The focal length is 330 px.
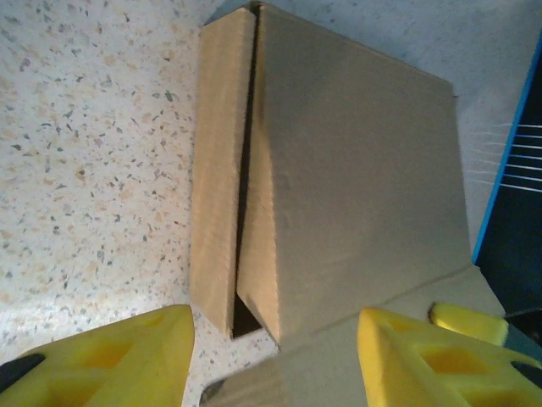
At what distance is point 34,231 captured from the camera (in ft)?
0.424

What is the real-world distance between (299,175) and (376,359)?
0.264 ft

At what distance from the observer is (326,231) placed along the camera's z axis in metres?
0.151

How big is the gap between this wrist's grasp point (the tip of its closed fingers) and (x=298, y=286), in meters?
0.048

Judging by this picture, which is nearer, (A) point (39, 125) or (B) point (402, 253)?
(A) point (39, 125)

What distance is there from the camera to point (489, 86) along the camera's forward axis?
1.417ft

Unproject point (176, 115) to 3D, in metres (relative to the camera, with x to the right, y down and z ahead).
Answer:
(-0.045, -0.042, 0.158)

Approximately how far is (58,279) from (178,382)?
8.9cm

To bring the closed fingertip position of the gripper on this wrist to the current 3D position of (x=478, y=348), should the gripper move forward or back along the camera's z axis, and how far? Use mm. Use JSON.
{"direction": "back", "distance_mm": 26}

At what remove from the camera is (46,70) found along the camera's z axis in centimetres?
12.0

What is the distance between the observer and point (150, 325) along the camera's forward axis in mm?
77

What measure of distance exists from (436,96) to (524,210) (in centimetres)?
48.7

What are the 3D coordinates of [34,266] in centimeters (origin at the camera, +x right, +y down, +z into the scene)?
(-9.6, 2.6, 13.2)

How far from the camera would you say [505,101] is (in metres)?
0.490

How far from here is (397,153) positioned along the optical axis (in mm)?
190

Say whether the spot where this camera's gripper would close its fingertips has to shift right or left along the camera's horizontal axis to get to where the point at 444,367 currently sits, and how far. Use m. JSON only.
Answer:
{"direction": "right", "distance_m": 0.036}

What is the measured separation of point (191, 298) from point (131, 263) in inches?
1.64

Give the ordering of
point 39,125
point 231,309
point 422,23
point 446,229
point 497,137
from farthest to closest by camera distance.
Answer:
point 497,137, point 422,23, point 446,229, point 231,309, point 39,125

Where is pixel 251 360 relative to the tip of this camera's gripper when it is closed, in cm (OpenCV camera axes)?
(-1.5, 7.9, 14.2)

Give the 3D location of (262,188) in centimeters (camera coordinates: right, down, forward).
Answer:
(-0.4, -0.6, 13.6)

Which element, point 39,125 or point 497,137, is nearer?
point 39,125

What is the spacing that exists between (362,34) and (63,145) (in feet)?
0.678

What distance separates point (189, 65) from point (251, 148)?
0.183 ft

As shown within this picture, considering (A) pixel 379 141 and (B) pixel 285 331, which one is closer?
(B) pixel 285 331

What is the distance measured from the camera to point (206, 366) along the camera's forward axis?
0.207 metres

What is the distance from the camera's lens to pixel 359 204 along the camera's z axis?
0.167 m

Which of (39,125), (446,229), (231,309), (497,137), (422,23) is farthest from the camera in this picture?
(497,137)
